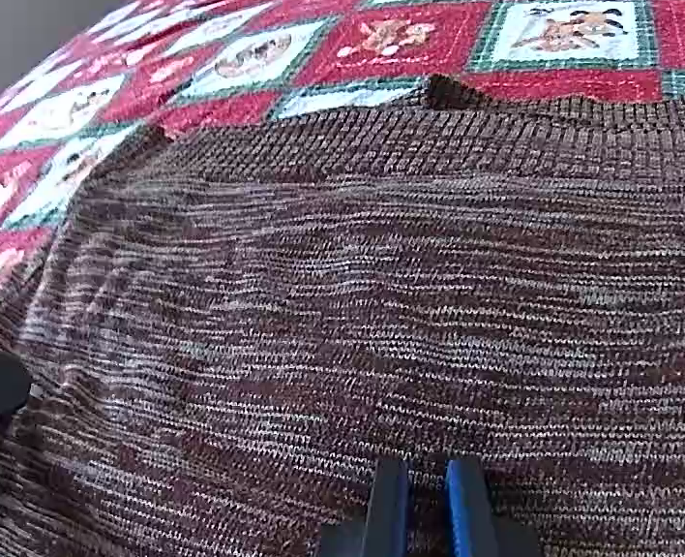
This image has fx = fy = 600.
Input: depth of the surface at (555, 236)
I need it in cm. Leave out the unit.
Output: 15.0
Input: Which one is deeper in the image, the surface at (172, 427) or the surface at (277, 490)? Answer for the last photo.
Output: surface at (172, 427)
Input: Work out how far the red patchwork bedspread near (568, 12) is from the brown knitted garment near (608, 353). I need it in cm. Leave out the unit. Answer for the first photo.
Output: 24.4
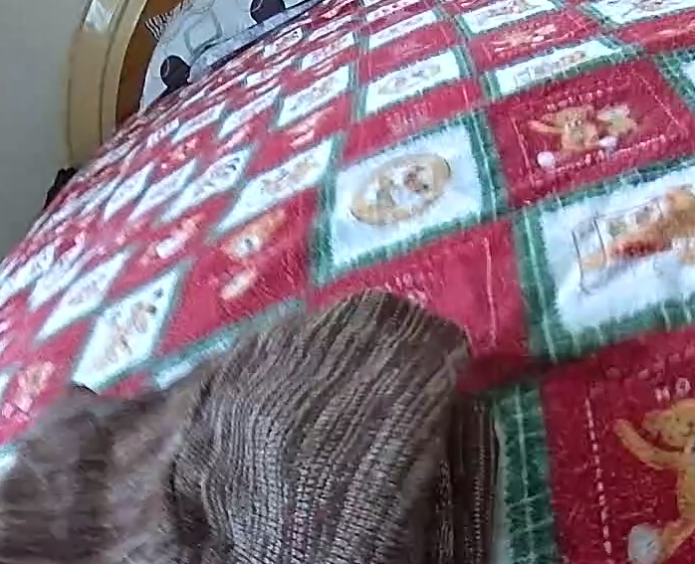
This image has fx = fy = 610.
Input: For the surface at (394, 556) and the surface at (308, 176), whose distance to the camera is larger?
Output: surface at (308, 176)
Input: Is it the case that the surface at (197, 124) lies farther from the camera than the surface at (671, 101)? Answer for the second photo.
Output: Yes.
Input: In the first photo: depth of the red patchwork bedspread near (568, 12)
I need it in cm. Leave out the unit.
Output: 29.0
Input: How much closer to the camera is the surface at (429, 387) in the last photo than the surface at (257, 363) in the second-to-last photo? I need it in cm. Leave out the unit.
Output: 2.1
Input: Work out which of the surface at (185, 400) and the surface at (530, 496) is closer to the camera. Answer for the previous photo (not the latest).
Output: surface at (530, 496)
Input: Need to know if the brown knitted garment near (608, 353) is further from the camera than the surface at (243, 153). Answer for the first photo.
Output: No.
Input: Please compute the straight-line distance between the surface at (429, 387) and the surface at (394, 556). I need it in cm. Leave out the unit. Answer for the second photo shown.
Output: 4.1
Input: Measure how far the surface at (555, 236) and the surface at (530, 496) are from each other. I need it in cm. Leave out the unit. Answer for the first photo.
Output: 7.3
